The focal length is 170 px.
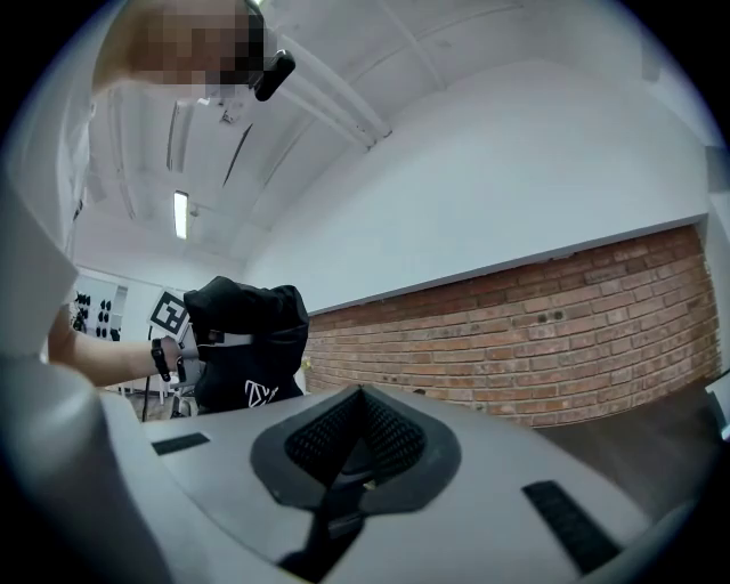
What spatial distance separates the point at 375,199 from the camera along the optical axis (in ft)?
3.38

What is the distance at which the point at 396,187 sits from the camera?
36.83 inches

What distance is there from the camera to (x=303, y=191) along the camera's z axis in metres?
1.90

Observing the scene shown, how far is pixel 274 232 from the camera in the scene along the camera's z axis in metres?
2.35

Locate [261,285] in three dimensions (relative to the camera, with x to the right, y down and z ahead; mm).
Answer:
(-1509, -139, 2267)

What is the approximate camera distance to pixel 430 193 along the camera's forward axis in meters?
0.78

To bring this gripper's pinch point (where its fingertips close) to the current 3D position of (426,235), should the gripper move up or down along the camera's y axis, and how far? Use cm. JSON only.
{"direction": "up", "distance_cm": 33.6}

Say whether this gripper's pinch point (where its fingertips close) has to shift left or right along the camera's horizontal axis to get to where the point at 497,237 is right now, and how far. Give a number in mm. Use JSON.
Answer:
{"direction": "right", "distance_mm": 517}

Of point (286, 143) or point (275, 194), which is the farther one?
point (275, 194)

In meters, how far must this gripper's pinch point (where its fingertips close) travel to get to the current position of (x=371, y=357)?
0.95

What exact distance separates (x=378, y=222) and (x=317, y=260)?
0.61 m

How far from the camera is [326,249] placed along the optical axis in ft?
4.23

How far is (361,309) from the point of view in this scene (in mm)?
1127

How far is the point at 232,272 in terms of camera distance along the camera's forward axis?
3115 millimetres

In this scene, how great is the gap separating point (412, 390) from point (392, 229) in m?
0.85

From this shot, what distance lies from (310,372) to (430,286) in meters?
1.21

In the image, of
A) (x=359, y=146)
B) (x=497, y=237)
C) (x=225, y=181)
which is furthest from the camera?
(x=225, y=181)

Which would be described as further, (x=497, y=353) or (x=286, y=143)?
(x=286, y=143)

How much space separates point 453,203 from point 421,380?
0.86 meters

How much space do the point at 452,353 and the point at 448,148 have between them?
1077mm

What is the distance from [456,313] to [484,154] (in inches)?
31.38

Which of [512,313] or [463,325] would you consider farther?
[463,325]

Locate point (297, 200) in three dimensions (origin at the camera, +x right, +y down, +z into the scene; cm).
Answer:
(-91.1, -125.7, 201.7)

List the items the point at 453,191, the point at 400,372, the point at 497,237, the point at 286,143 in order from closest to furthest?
the point at 497,237 < the point at 453,191 < the point at 400,372 < the point at 286,143

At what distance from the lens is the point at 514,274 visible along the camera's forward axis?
590mm

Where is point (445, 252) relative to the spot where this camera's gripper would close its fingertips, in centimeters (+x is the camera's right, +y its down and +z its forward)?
(34.8, -23.7, 58.7)

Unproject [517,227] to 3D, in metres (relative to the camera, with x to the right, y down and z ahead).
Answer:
(0.574, -0.258, 0.506)
